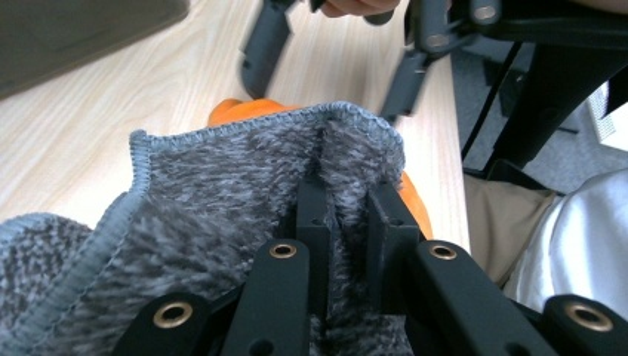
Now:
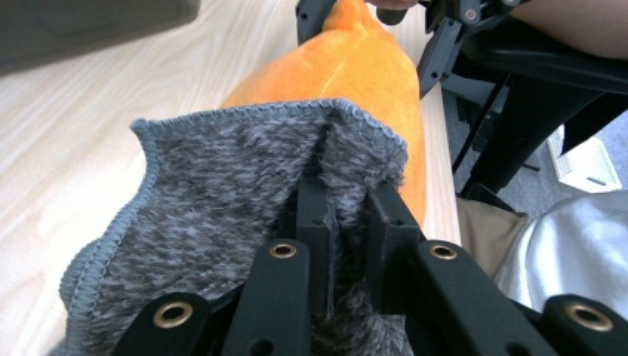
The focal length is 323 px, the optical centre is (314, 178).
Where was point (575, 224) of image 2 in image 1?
[607, 205]
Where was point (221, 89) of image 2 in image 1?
[214, 90]
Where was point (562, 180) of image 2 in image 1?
[603, 142]
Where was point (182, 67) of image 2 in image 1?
[175, 71]
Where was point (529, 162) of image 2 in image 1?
[566, 124]
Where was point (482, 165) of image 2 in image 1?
[508, 136]
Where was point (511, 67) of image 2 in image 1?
[531, 35]
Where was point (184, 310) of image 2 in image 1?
on the gripper
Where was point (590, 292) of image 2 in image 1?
[620, 282]
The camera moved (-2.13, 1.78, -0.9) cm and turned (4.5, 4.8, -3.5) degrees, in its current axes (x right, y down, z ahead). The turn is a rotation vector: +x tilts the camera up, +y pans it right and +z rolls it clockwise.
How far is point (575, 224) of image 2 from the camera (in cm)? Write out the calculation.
In image 1: (607, 205)
Lens distortion: small
Without the rotation = (607, 205) rotated by (-4.5, -4.8, 3.5) degrees = (561, 244)
Shift in y = 244 − 224 = 20 px
Pixels from centre = 244 − 178 = 66 px
Depth = (focal length × move down − pixels from centre × move ahead) / shift = (323 × 1.78 − 66 × (-0.9)) / 20 = (574.94 − (-59.4)) / 20 = 634.34 / 20 = 31.7 cm
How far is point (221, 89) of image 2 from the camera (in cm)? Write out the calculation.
In image 1: (214, 90)
Lens distortion: small
Without the rotation = (214, 90) rotated by (-4.5, -4.8, 3.5) degrees = (191, 108)
Shift in x = 191 − 221 = -30 px
Pixels from centre = 191 − 314 = -123 px
Depth = (focal length × move right − pixels from centre × move ahead) / shift = (323 × (-2.13) − (-123) × (-0.9)) / (-30) = (-687.99 − 110.7) / (-30) = -798.69 / (-30) = 26.6 cm
